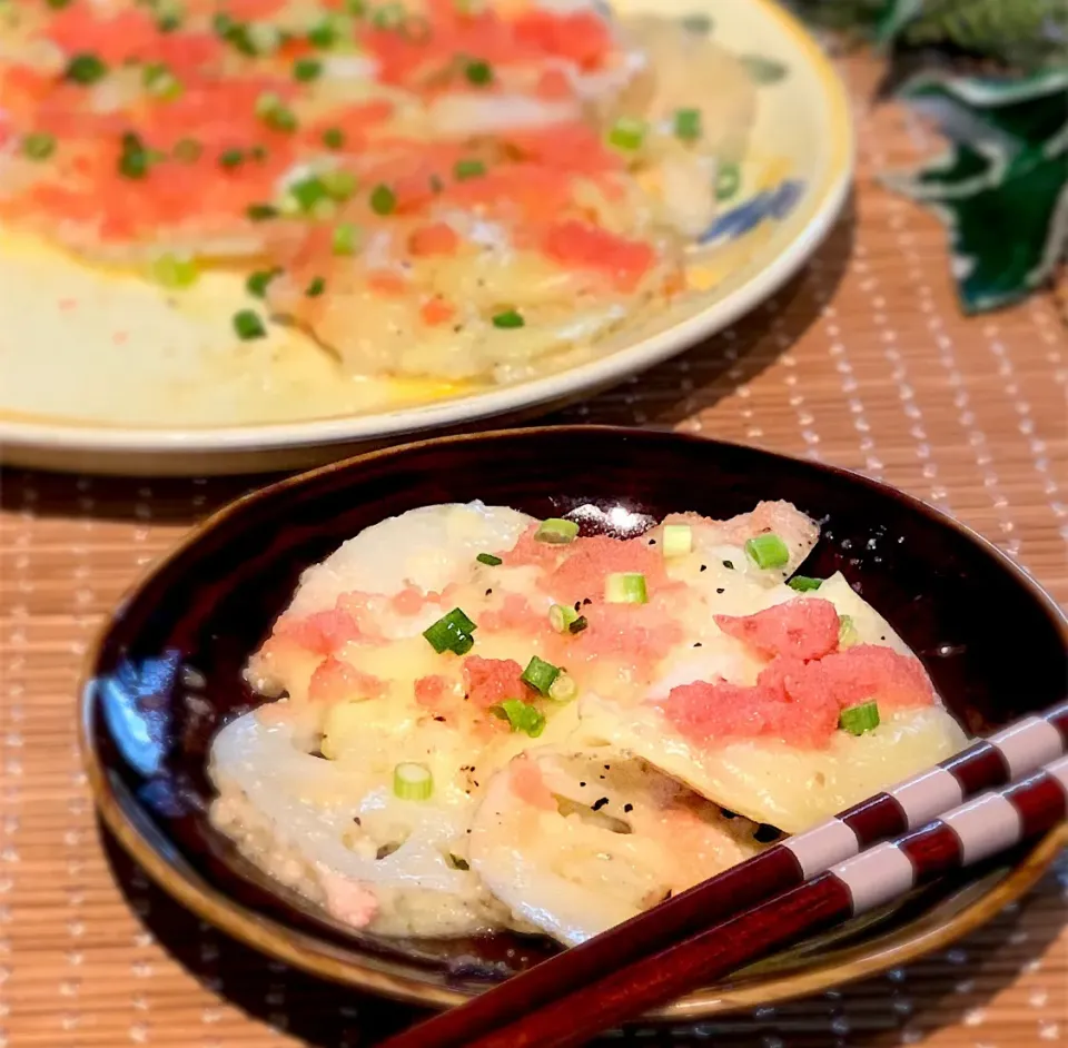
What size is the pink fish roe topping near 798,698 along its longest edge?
0.039 m

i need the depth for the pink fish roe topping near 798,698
0.269 m

